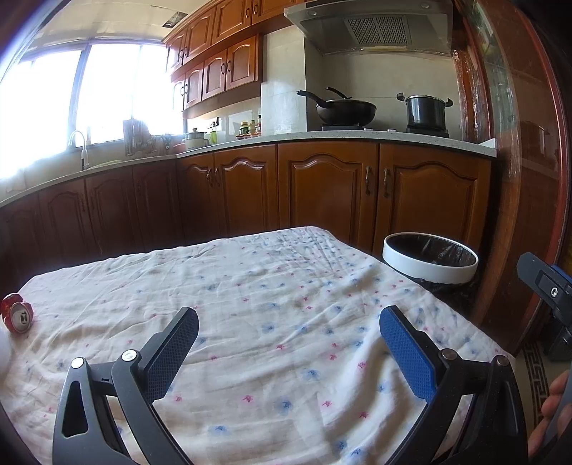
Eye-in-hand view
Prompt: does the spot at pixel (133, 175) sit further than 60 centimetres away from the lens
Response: yes

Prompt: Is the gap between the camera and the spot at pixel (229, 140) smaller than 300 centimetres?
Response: yes

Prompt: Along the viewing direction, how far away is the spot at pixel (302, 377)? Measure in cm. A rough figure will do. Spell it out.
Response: eighteen centimetres

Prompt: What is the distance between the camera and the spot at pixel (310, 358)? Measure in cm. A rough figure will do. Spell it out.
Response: twenty centimetres

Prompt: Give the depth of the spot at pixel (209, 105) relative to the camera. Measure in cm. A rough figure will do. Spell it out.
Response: one hundred sixty-one centimetres

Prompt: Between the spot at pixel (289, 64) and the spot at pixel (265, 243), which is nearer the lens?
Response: the spot at pixel (265, 243)

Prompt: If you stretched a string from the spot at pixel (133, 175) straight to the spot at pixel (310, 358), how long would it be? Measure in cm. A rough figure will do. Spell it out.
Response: one hundred fifty-four centimetres

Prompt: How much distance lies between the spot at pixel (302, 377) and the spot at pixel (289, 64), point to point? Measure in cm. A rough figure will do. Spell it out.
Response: one hundred fifty-six centimetres

